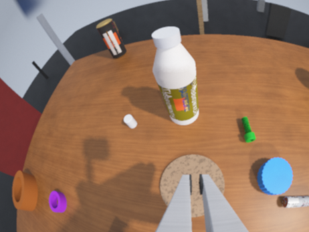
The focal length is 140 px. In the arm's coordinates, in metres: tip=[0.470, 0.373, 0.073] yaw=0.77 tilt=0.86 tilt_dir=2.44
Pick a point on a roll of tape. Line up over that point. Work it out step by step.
Roll of tape: pixel (61, 202)
Where the gripper would land if lowered vertically: (197, 186)
Error right in the picture ≈ -0.273 m
Error up in the picture ≈ -0.063 m
Picture right, in the arm's axes = (cos(yaw), sin(yaw)) = (cos(0.77), sin(0.77)) = (0.718, 0.696)
Picture up, in the arm's axes = (-sin(yaw), cos(yaw)) = (-0.696, 0.718)
Move = error right · picture right + error up · picture up = -0.273 · (0.718, 0.696) + (-0.063) · (-0.696, 0.718) = (-0.152, -0.235) m
New position = tip + move = (0.470, 0.373) + (-0.152, -0.235) = (0.318, 0.138) m
Distance to move = √((-0.152)² + (-0.235)²) = 0.280 m
Lined up to begin with (within 0.02 m)? 0.280 ≥ 0.02, so no
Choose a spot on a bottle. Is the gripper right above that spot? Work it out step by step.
Bottle: pixel (176, 75)
Where the gripper would land if lowered vertically: (197, 186)
Error right in the picture ≈ -0.016 m
Error up in the picture ≈ 0.109 m
Picture right, in the arm's axes = (cos(yaw), sin(yaw)) = (cos(0.77), sin(0.77)) = (0.718, 0.696)
Picture up, in the arm's axes = (-sin(yaw), cos(yaw)) = (-0.696, 0.718)
Move = error right · picture right + error up · picture up = -0.016 · (0.718, 0.696) + 0.109 · (-0.696, 0.718) = (-0.087, 0.067) m
New position = tip + move = (0.470, 0.373) + (-0.087, 0.067) = (0.383, 0.440) m
Distance to move = √((-0.087)² + 0.067²) = 0.110 m
Lined up (within 0.02 m)? 0.110 ≥ 0.02, so no
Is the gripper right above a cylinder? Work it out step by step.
Cylinder: pixel (130, 121)
Where the gripper would land if lowered vertically: (197, 186)
Error right in the picture ≈ -0.116 m
Error up in the picture ≈ 0.109 m
Picture right, in the arm's axes = (cos(yaw), sin(yaw)) = (cos(0.77), sin(0.77)) = (0.718, 0.696)
Picture up, in the arm's axes = (-sin(yaw), cos(yaw)) = (-0.696, 0.718)
Move = error right · picture right + error up · picture up = -0.116 · (0.718, 0.696) + 0.109 · (-0.696, 0.718) = (-0.159, -0.002) m
New position = tip + move = (0.470, 0.373) + (-0.159, -0.002) = (0.311, 0.371) m
Distance to move = √((-0.159)² + (-0.002)²) = 0.159 m
Lined up (within 0.02 m)? 0.159 ≥ 0.02, so no
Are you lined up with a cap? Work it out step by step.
Cap: pixel (275, 176)
Where the gripper would land if lowered vertically: (197, 186)
Error right in the picture ≈ 0.117 m
Error up in the picture ≈ -0.001 m
Picture right, in the arm's axes = (cos(yaw), sin(yaw)) = (cos(0.77), sin(0.77)) = (0.718, 0.696)
Picture up, in the arm's axes = (-sin(yaw), cos(yaw)) = (-0.696, 0.718)
Move = error right · picture right + error up · picture up = 0.117 · (0.718, 0.696) + (-0.001) · (-0.696, 0.718) = (0.085, 0.081) m
New position = tip + move = (0.470, 0.373) + (0.085, 0.081) = (0.555, 0.454) m
Distance to move = √(0.085² + 0.081²) = 0.117 m
Lined up (within 0.02 m)? 0.117 ≥ 0.02, so no
